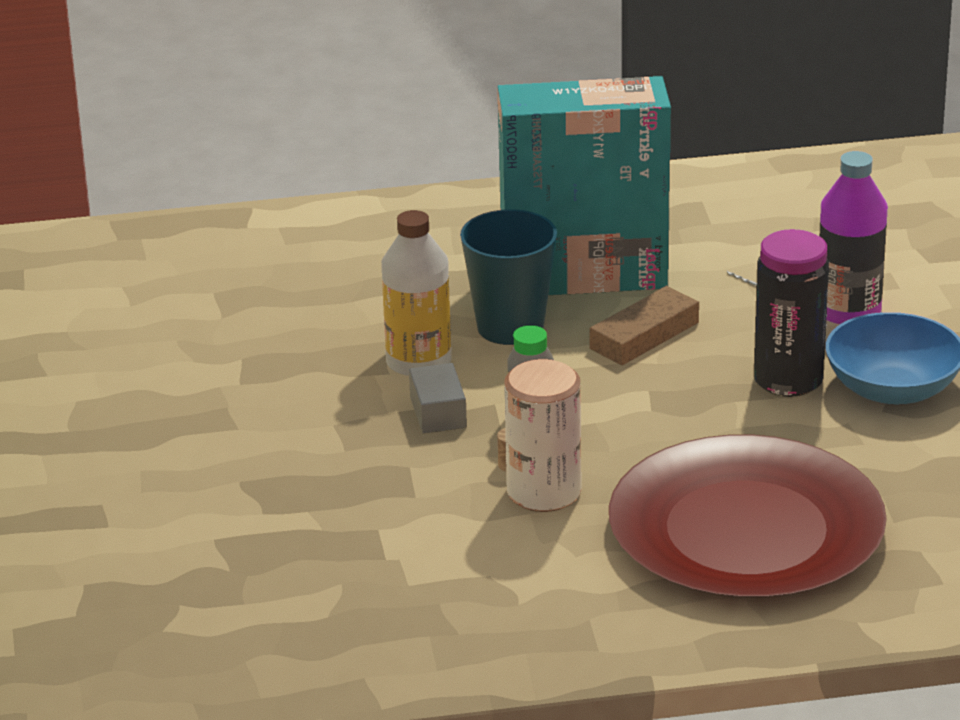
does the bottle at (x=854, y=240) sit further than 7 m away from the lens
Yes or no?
No.
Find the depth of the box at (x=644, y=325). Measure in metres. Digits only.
2.76
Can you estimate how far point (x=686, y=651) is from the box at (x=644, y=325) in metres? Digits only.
0.47
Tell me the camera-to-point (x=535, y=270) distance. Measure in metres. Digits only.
2.74
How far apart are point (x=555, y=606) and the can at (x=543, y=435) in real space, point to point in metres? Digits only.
0.16
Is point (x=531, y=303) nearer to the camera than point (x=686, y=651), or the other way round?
point (x=686, y=651)
